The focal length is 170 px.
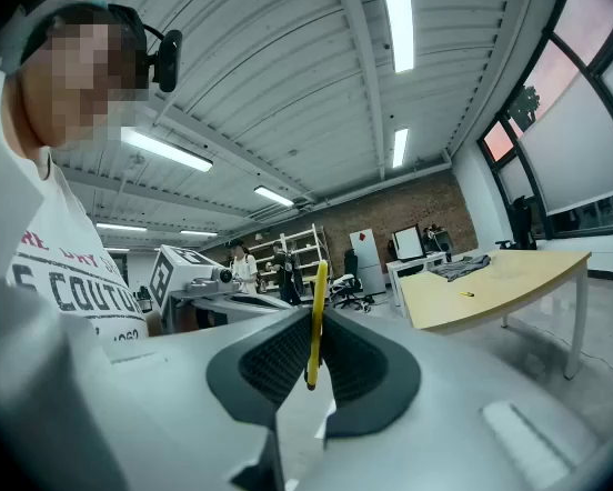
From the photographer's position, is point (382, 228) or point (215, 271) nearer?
point (215, 271)

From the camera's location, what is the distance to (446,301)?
65.3 cm

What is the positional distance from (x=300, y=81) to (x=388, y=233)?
12.479 feet

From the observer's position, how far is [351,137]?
2.354m

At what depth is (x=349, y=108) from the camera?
5.689 feet

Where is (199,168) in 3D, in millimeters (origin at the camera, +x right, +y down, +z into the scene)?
(-1430, -974, 1884)

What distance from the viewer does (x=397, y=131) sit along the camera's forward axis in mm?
1828

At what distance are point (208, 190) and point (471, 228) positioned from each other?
6.177 meters

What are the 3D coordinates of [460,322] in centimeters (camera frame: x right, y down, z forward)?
(57.8, 31.7, 47.6)

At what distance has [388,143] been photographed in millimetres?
2615

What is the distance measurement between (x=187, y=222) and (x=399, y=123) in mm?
5843

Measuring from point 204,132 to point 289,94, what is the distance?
42.98 inches

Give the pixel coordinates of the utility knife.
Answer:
(314, 311)

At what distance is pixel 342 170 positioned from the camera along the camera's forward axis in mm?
3463

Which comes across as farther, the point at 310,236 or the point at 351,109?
the point at 310,236

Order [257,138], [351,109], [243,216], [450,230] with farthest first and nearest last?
[243,216] → [450,230] → [257,138] → [351,109]

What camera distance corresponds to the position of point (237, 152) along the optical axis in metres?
2.085

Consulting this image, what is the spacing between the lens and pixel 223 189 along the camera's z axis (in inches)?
128.55
